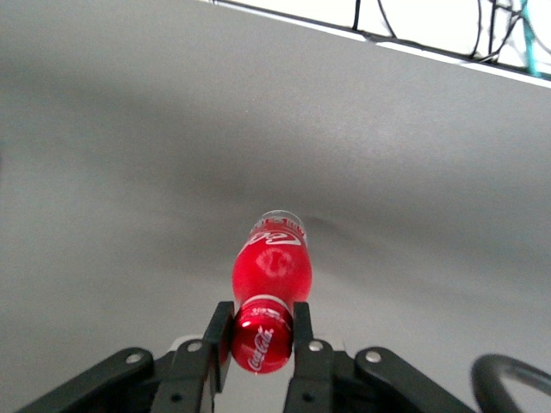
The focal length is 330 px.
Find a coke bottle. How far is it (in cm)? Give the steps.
Location: (271, 271)
Edges: (233, 291), (309, 292)
Span in the image = √((309 - 233)² + (292 - 291)²) = 76 px
Physical span ≈ 4.5 cm
Distance = focal length · physical span / span in the image = 330 · 4.5 / 76 = 19.5 cm
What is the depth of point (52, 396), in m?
0.086
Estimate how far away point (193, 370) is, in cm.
9.7
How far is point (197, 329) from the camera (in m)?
0.379
